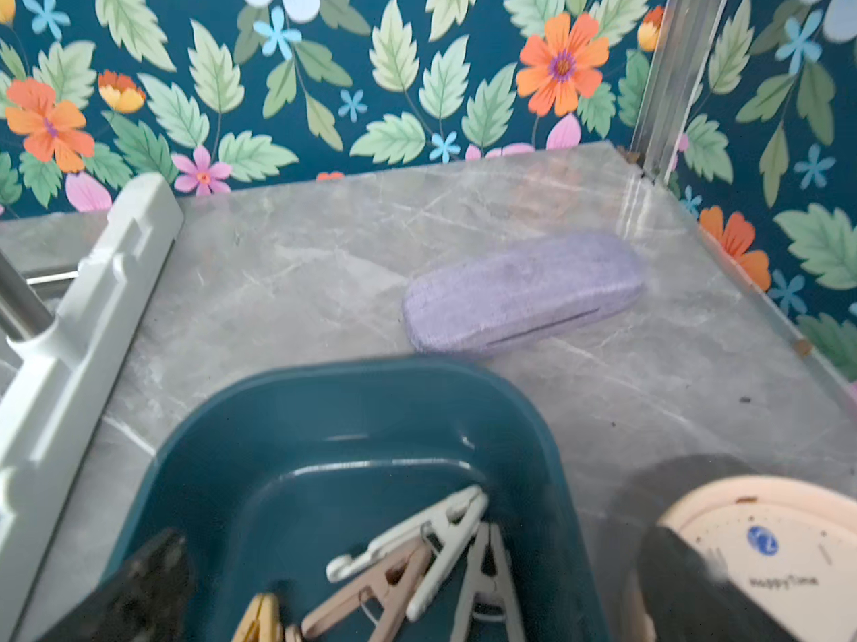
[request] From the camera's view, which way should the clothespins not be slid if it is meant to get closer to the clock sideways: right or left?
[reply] left
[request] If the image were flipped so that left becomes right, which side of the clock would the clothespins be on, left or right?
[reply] right
